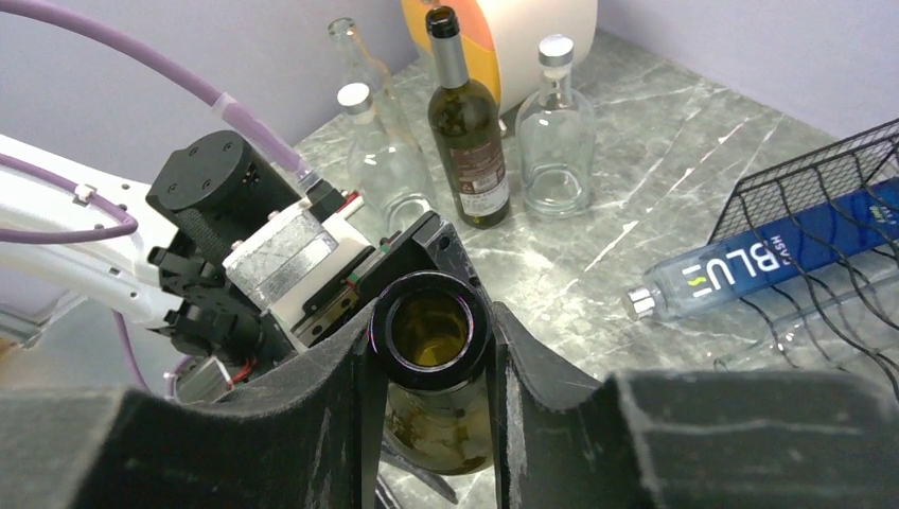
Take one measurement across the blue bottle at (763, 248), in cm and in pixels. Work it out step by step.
True size ~ 5.7 cm
Opposite edges: (756, 228), (776, 282)
Apparent size = sqrt((776 - 756)**2 + (282 - 228)**2) = 58 px
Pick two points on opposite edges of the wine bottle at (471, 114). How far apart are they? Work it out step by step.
True size ~ 7.2 cm
Opposite edges: (430, 126), (496, 107)
Apparent size = sqrt((496 - 430)**2 + (126 - 107)**2) = 69 px
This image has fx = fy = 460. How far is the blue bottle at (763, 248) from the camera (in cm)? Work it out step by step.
Depth = focal length * true size / apparent size = 460 * 5.7 / 58 = 45.2 cm
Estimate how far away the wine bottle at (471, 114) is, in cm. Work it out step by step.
Depth = focal length * true size / apparent size = 460 * 7.2 / 69 = 48.0 cm
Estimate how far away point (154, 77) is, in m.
0.61
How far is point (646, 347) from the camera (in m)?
0.51
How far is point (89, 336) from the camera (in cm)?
65.6
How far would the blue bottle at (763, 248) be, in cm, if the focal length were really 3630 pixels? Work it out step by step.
Depth = focal length * true size / apparent size = 3630 * 5.7 / 58 = 356.7 cm
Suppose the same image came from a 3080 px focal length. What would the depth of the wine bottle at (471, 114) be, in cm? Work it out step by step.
Depth = focal length * true size / apparent size = 3080 * 7.2 / 69 = 321.4 cm
